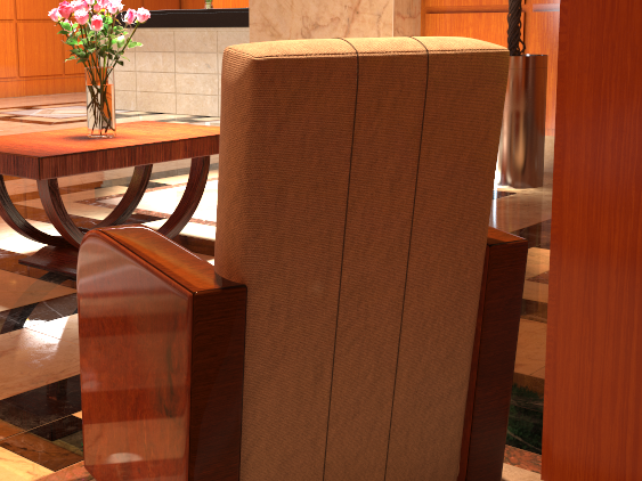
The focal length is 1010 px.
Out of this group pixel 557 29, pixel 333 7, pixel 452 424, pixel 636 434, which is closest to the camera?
pixel 636 434

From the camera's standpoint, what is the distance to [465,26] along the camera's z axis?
22.7 ft

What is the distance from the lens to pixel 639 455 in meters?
1.28

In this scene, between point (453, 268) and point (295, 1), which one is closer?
point (453, 268)

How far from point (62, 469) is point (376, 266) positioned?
0.96m

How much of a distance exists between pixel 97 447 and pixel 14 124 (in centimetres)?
857

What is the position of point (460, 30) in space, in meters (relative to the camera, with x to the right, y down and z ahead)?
(0.95, -1.44, 6.96)

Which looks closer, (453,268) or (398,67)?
(398,67)

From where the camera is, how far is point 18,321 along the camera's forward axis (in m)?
3.39

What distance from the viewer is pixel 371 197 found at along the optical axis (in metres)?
1.76

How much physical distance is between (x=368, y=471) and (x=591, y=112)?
0.97 metres

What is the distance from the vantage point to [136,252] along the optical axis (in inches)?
71.5

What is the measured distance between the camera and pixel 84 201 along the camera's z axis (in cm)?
570

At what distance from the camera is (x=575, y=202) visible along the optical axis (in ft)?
4.18

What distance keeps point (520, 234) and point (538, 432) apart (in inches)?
94.1

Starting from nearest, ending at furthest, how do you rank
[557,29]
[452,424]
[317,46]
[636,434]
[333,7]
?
1. [636,434]
2. [317,46]
3. [452,424]
4. [557,29]
5. [333,7]

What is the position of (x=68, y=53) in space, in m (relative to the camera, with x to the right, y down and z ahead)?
(-3.70, -2.76, 14.54)

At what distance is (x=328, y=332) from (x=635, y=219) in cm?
70

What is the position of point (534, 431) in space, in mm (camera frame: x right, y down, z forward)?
(519, 466, 2541)

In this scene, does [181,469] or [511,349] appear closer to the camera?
[181,469]

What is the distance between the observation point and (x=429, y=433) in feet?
6.64

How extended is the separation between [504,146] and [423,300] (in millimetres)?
4322

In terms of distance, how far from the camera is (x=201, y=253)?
4409 millimetres
